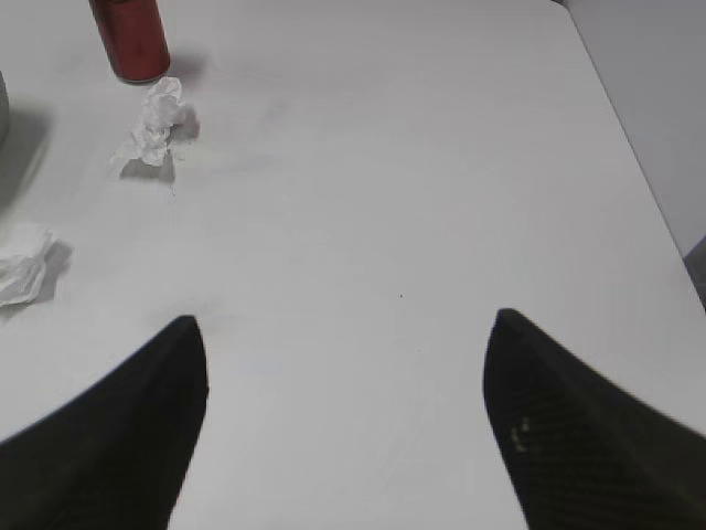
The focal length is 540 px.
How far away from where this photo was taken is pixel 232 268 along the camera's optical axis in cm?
39.4

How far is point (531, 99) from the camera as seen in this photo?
52.2 cm

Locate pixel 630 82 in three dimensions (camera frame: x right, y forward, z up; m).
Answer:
(0.250, 0.496, 0.148)

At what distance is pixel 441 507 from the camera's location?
30.3cm

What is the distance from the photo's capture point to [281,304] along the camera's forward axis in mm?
378

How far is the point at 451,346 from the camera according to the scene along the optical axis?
363 millimetres

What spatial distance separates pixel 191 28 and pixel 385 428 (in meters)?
0.462

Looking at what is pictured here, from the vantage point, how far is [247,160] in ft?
1.512

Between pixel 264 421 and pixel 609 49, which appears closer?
pixel 264 421

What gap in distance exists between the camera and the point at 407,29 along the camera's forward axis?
588 mm

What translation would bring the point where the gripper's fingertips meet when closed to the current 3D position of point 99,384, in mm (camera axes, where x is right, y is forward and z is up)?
(-41, -32, 3)

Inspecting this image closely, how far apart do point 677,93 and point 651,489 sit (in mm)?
454

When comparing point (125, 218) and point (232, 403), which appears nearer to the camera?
point (232, 403)

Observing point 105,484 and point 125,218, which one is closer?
point 105,484

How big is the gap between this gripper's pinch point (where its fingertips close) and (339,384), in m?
0.232

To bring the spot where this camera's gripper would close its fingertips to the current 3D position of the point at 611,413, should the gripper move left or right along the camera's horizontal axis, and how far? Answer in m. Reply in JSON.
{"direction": "right", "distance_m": 0.039}

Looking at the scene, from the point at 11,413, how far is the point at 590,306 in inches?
14.98

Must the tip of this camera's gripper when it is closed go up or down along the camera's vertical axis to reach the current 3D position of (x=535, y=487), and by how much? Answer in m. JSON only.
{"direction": "down", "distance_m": 0.018}

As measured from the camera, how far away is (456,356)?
35.9 cm

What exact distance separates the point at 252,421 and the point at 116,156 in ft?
0.828

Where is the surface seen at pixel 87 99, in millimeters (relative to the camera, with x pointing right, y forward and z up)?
(-246, 501, 133)

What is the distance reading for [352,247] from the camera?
409 mm

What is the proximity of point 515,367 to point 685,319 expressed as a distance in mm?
344

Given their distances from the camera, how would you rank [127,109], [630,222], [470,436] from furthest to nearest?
[127,109] → [630,222] → [470,436]

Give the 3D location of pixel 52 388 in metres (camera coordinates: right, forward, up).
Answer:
(-0.186, 0.336, -0.088)

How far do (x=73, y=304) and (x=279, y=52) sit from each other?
32.0cm

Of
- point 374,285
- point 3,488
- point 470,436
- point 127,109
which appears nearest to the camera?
point 3,488
